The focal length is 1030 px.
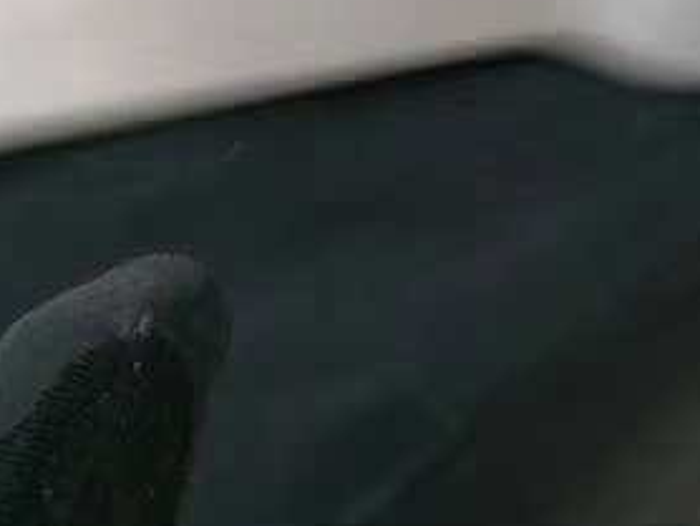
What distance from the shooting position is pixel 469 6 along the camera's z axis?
0.204m

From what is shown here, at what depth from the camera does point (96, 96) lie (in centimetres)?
18.7

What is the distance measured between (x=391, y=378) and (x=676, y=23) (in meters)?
0.098

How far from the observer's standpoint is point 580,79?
0.708ft

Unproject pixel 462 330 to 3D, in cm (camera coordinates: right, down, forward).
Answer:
(1.9, 1.2, 17.7)

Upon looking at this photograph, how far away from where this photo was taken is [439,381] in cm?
17.1

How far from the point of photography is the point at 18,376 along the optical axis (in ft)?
0.251

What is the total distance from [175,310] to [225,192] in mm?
101

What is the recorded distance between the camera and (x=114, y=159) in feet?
0.635

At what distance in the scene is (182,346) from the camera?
0.092 m

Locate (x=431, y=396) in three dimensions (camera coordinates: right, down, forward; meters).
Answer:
(0.013, 0.022, 0.170)

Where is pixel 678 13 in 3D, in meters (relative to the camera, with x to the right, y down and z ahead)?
(0.067, -0.051, 0.204)

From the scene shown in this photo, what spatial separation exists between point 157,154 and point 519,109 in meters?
0.072

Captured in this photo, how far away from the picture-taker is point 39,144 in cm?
19.6

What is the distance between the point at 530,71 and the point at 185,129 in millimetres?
73

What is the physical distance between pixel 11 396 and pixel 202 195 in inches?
4.65

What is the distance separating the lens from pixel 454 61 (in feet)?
0.709
